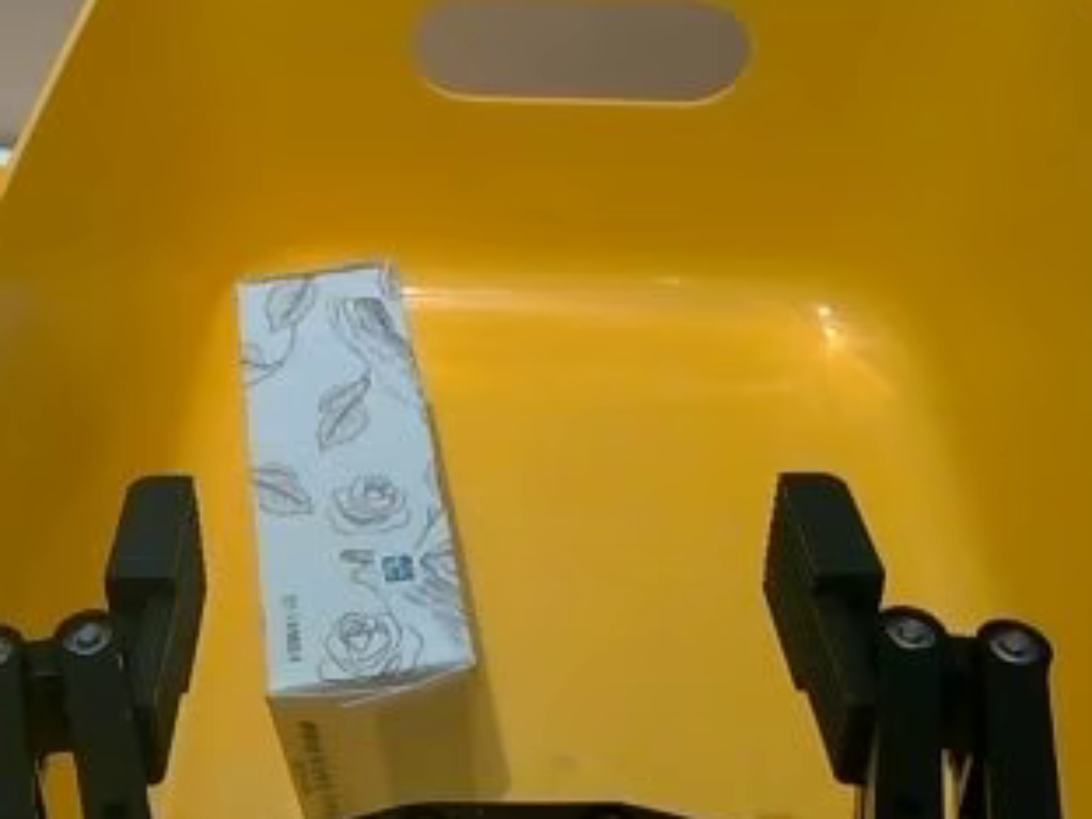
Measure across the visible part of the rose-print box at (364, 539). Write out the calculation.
Physical size: about 3.4 cm
Edges: (255, 549), (450, 532)
Size in pixels = sqrt((450 - 255)^2 + (549 - 532)^2) = 196 px
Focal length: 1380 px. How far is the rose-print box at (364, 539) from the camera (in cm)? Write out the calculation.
Depth = focal length * physical size / size in pixels = 1380 * 3.4 / 196 = 23.9 cm
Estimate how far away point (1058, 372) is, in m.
0.28
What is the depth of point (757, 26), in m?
0.32
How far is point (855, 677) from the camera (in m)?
0.15
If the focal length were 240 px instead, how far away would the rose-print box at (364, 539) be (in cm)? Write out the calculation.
Depth = focal length * physical size / size in pixels = 240 * 3.4 / 196 = 4.2 cm
